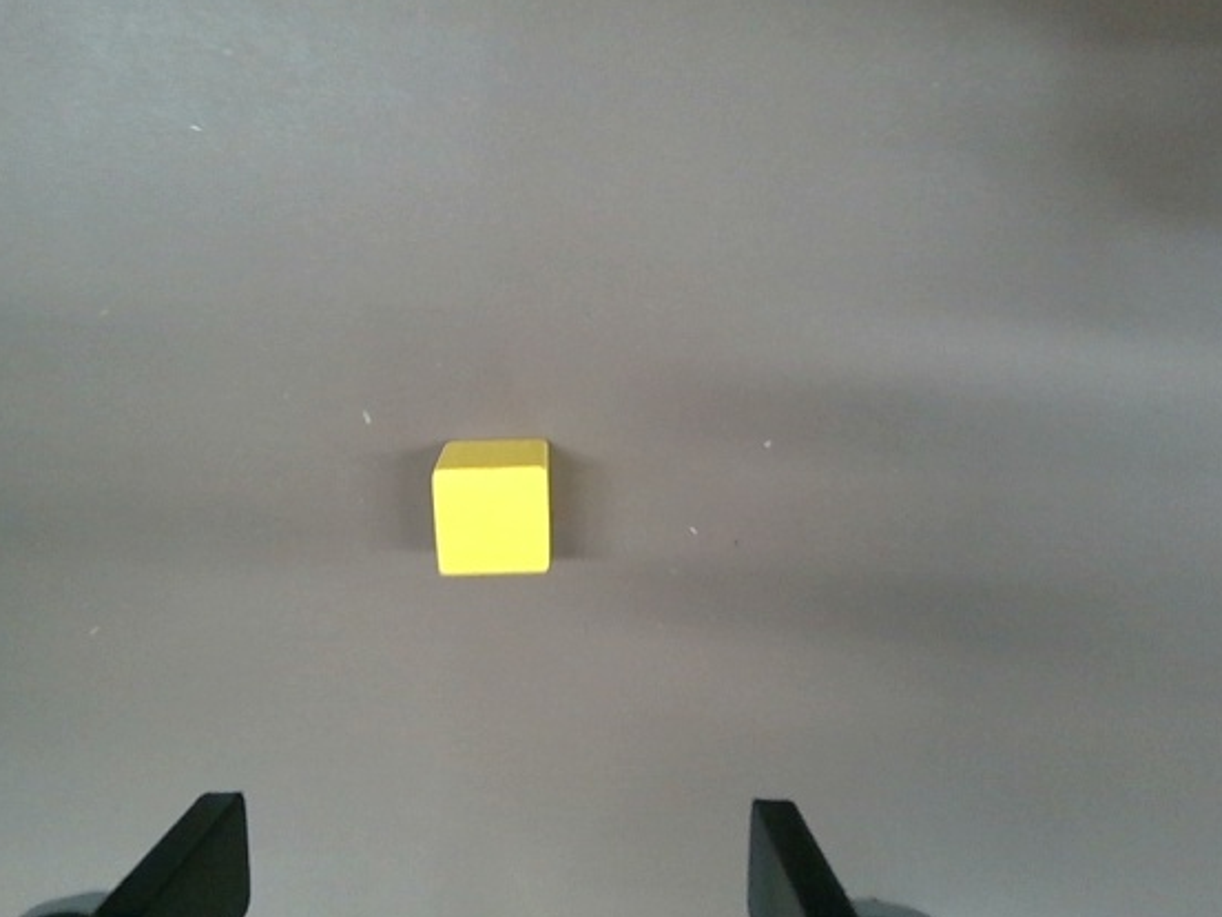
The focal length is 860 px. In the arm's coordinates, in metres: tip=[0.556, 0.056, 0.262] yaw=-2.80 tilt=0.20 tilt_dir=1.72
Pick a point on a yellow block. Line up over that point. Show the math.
Yellow block: pixel (492, 483)
Where the gripper would land: (555, 463)
Gap right in the picture ~ -0.025 m
Gap up in the picture ~ 0.004 m
Picture right, in the arm's axes = (cos(yaw), sin(yaw)) = (cos(-2.80), sin(-2.80)) = (-0.942, -0.335)
Picture up, in the arm's axes = (-sin(yaw), cos(yaw)) = (0.335, -0.942)
Move = gap right * picture right + gap up * picture up = -0.025 * (-0.942, -0.335) + 0.004 * (0.335, -0.942) = (0.025, 0.005) m
Target = tip + move = (0.556, 0.056) + (0.025, 0.005) = (0.581, 0.061) m
Distance to move = sqrt(0.025**2 + 0.005**2) = 0.025 m
Lined up already (within 0.02 m)? 0.025 >= 0.02, so no
